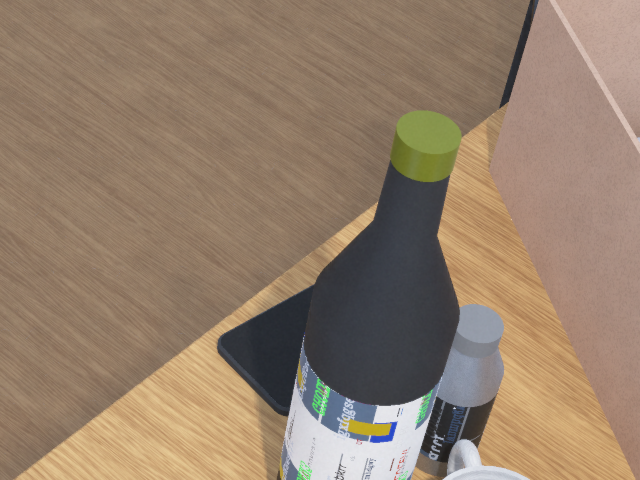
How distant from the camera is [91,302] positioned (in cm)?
219.1

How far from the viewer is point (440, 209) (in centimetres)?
65.8

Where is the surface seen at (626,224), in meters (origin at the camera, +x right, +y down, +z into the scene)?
(0.191, -0.010, 0.878)

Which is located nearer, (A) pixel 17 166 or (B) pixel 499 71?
(A) pixel 17 166

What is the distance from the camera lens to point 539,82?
98.5cm

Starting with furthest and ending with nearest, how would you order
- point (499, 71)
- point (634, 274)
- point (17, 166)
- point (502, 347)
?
1. point (499, 71)
2. point (17, 166)
3. point (502, 347)
4. point (634, 274)

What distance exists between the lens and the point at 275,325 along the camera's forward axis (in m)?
0.933

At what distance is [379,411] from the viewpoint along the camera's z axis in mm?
717

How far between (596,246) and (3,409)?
1297 millimetres

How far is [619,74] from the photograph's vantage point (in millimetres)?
1041

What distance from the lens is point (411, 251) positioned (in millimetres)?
667

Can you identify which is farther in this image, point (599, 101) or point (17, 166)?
point (17, 166)

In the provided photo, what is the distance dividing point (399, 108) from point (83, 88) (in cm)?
58.4

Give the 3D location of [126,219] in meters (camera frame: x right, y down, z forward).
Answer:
(-0.320, -0.034, 2.330)

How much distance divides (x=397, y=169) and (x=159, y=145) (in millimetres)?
1863

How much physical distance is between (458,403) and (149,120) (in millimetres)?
1761

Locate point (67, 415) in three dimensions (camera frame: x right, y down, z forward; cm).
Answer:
(-36.5, 25.4, 203.2)

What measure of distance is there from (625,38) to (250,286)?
4.289 ft

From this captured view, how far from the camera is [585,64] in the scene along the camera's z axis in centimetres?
91.5

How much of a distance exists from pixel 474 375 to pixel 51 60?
1921 millimetres

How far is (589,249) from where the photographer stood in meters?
0.930

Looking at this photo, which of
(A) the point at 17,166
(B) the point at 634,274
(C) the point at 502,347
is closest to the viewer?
(B) the point at 634,274
